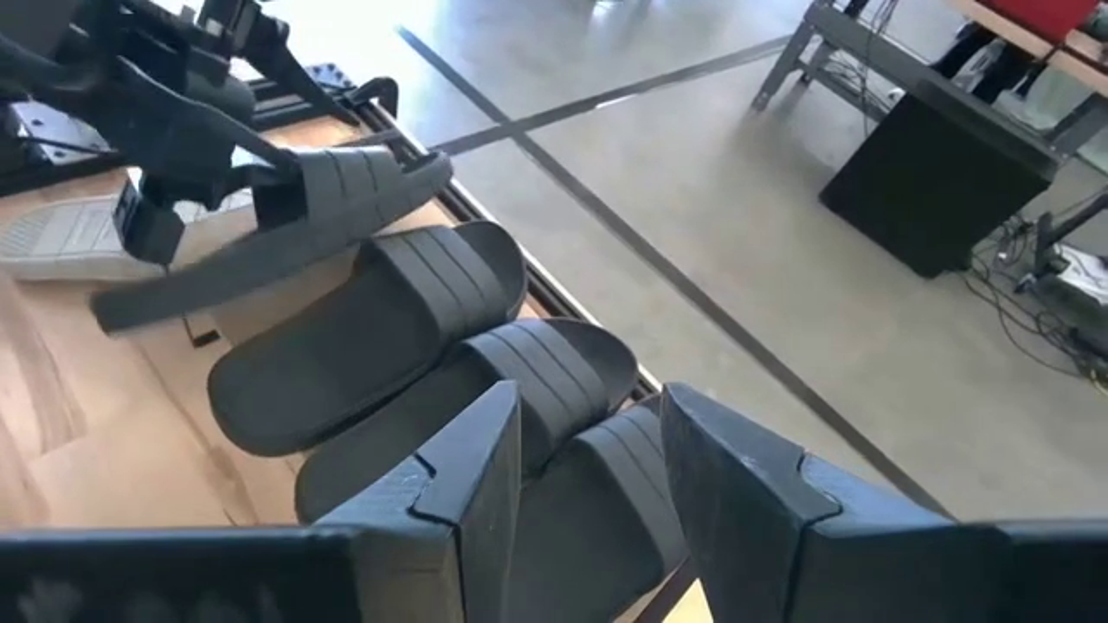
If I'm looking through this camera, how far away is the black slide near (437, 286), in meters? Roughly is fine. Approximately 0.38 m.
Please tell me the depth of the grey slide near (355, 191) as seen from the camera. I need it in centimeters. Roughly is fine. Roughly 36 cm from the viewpoint.
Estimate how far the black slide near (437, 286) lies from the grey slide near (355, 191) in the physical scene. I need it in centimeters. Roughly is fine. About 8 cm, straight-line.
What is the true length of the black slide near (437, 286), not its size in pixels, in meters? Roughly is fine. It's about 0.24 m long.
